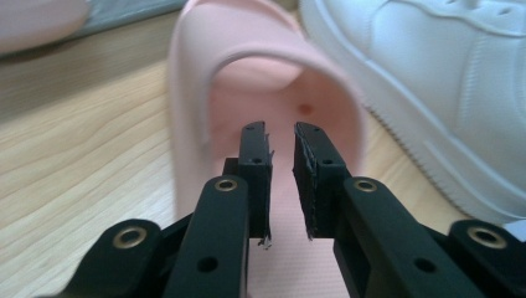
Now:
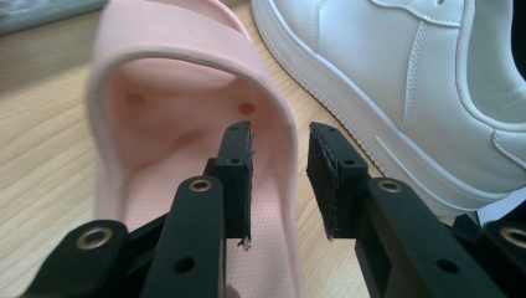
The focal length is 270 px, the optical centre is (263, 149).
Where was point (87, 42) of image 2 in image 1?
[156, 43]
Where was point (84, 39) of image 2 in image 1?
[153, 40]
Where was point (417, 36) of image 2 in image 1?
[476, 45]
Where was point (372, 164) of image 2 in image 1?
[417, 168]
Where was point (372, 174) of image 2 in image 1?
[419, 178]
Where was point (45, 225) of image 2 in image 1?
[129, 207]
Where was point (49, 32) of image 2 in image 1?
[123, 34]
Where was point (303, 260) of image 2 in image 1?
hidden
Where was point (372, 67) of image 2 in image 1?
[426, 74]
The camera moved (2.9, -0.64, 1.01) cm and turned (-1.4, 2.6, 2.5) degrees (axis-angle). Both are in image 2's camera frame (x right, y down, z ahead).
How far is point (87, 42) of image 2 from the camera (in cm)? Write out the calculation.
Same point in image 1: (156, 43)
Lens distortion: small
With the camera's turn undone = (156, 43) rotated by (1.4, -2.6, -2.5) degrees = (136, 38)
Disparity in x = 136 - 87 = 49 px
Pixels from centre = 136 - 263 = -127 px
Depth = (focal length * move right - pixels from centre * move ahead) / disparity = (270 * 2.9 - (-127) * 1.01) / 49 = (783 - (-128.27)) / 49 = 911.27 / 49 = 18.6 cm
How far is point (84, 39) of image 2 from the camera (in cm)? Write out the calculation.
Same point in image 1: (153, 40)
Lens distortion: small
With the camera's turn undone = (153, 40) rotated by (1.4, -2.6, -2.5) degrees = (132, 35)
Disparity in x = 132 - 84 = 48 px
Pixels from centre = 132 - 263 = -131 px
Depth = (focal length * move right - pixels from centre * move ahead) / disparity = (270 * 2.9 - (-131) * 1.01) / 48 = (783 - (-132.31)) / 48 = 915.31 / 48 = 19.1 cm
